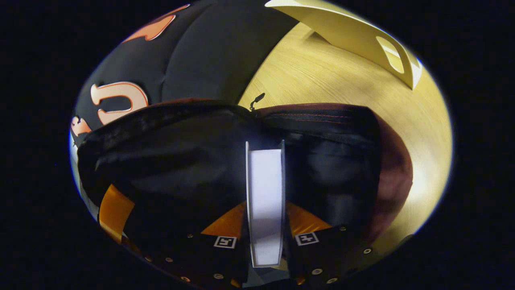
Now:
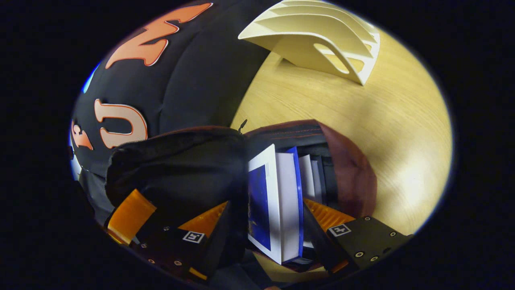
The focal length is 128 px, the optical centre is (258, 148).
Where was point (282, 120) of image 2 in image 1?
[311, 100]
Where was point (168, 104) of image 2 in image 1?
[172, 74]
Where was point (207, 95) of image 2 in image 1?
[218, 62]
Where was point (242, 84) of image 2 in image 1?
[260, 53]
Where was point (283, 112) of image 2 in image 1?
[314, 91]
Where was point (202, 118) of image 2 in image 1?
[212, 88]
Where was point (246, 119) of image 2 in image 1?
[263, 92]
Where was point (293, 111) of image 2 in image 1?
[327, 93]
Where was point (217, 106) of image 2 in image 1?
[230, 75]
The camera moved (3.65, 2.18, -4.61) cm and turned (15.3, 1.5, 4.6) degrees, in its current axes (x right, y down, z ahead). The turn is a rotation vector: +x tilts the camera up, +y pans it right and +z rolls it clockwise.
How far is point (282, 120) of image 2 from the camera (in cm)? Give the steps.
Same point in image 1: (311, 100)
Lens distortion: too large to triangulate
Depth by eye ≈ 29.0 cm
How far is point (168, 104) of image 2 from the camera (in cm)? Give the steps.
Same point in image 1: (172, 74)
Lens distortion: too large to triangulate
Depth by eye ≈ 34.6 cm
